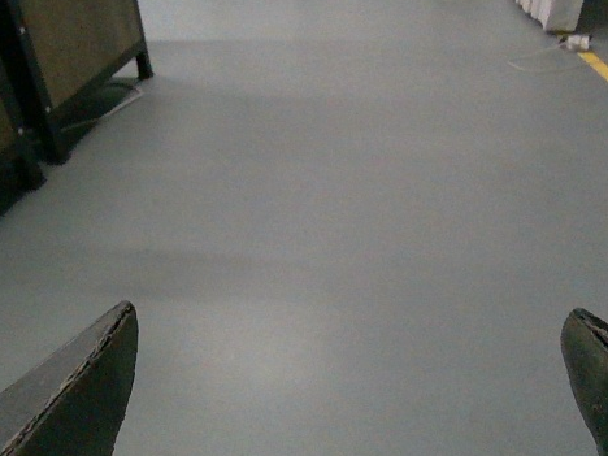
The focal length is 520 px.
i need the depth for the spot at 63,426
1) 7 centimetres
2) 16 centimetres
1
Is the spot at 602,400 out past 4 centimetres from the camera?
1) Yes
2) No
1
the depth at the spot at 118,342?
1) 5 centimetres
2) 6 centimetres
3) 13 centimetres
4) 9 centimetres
4
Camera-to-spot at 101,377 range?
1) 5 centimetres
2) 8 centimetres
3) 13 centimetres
2
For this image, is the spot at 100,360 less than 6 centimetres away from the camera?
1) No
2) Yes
1
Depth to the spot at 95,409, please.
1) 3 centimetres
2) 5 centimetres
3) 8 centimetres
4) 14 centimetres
3
